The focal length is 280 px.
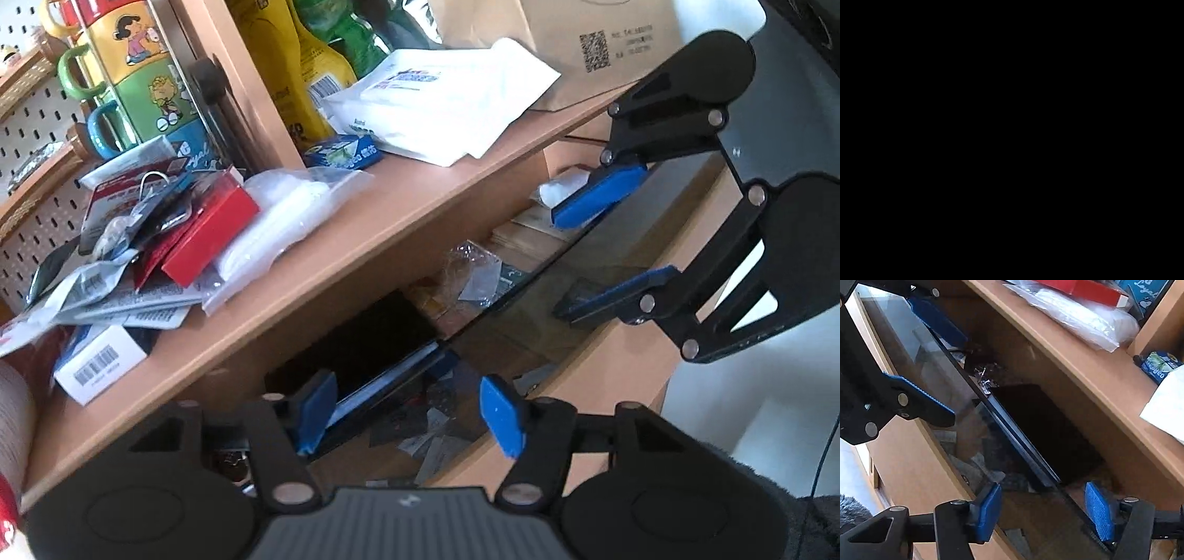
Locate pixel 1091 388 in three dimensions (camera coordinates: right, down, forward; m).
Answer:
(0.057, -0.022, 0.193)

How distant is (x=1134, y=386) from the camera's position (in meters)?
0.226

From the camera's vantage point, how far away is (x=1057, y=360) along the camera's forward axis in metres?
0.213

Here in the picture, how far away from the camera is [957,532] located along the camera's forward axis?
7.5 centimetres

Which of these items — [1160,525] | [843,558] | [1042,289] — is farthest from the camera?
[1042,289]

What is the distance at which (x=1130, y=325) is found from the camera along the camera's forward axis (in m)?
0.260

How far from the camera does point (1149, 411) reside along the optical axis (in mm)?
169

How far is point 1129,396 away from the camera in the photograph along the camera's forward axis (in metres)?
0.206

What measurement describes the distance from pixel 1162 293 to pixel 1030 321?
0.677 ft

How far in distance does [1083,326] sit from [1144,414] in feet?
0.294

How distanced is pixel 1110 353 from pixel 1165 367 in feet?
0.201

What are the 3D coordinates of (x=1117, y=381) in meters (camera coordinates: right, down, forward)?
(0.086, -0.032, 0.217)

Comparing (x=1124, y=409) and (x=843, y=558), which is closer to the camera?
(x=843, y=558)

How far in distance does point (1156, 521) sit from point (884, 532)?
0.286ft

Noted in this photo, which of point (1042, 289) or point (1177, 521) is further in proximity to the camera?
point (1042, 289)

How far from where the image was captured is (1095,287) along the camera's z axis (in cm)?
23.0

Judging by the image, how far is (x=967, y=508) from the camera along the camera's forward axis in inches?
3.72

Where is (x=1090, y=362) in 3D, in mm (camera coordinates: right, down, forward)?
(64, -48, 220)

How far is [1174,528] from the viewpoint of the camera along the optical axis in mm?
73

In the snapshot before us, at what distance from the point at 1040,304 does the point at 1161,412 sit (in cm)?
13.8

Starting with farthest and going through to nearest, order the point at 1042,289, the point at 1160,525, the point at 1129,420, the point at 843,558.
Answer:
the point at 1042,289
the point at 1129,420
the point at 1160,525
the point at 843,558

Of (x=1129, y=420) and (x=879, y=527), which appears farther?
(x=1129, y=420)

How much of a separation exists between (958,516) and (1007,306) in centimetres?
20.4
